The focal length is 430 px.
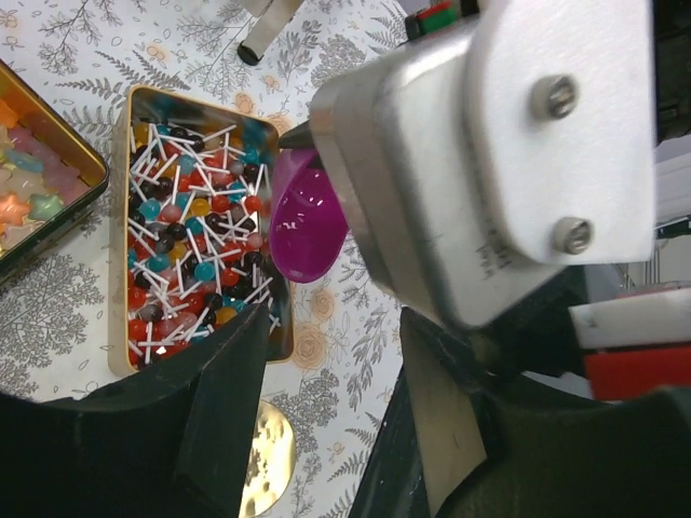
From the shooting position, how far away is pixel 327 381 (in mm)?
376

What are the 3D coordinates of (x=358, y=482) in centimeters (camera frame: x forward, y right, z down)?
(37.3, 1.9, 19.5)

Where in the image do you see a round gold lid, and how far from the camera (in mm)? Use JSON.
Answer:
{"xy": [265, 459], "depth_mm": 315}

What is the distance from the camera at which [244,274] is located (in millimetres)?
328

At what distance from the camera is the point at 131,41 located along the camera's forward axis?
1.096ft

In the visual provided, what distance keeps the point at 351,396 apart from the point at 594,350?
344 mm

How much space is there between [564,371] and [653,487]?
0.034 m

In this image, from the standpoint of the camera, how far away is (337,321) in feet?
1.307

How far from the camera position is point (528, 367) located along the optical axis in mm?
66

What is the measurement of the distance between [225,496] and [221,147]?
305 millimetres

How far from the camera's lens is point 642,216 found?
0.212 feet

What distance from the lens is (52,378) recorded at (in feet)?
0.836

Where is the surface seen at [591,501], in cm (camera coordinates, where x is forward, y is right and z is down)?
(4.3, 2.6, 2.4)

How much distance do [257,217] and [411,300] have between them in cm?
30.4

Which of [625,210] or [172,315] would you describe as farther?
[172,315]

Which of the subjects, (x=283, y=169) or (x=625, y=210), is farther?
(x=283, y=169)

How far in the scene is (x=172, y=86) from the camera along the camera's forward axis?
1.138 feet

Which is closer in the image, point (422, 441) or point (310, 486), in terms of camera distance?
point (422, 441)
